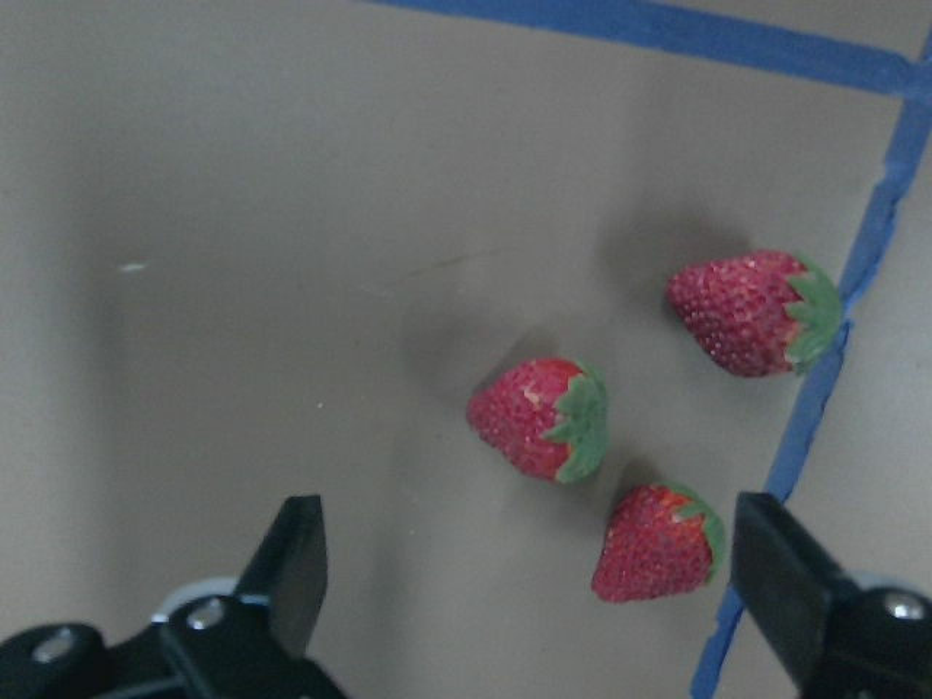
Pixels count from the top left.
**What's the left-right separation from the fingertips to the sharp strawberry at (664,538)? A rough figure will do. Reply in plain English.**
Roughly 4 cm to the right.

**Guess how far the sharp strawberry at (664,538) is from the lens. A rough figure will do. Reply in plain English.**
18 cm from the camera.

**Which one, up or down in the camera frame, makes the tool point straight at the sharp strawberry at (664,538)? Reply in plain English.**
Down from the camera's view.

